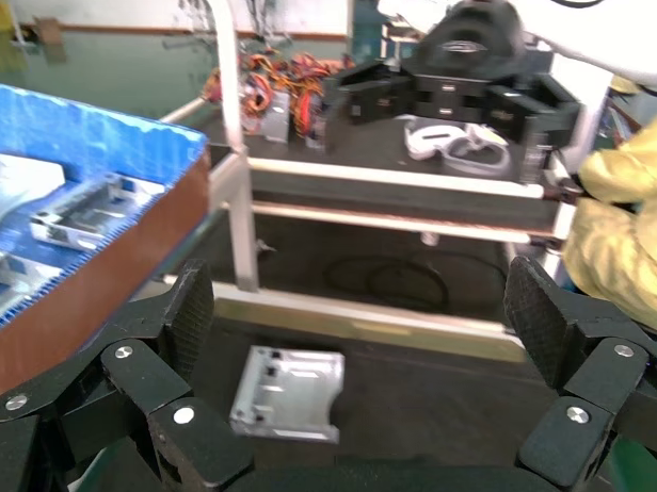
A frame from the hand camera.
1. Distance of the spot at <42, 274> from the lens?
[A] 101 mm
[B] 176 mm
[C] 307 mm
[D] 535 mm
[C] 307 mm
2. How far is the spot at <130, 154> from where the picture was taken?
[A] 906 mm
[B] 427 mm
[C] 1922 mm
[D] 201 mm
[B] 427 mm
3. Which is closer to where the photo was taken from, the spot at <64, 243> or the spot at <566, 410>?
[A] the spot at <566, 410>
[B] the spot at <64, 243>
[A] the spot at <566, 410>
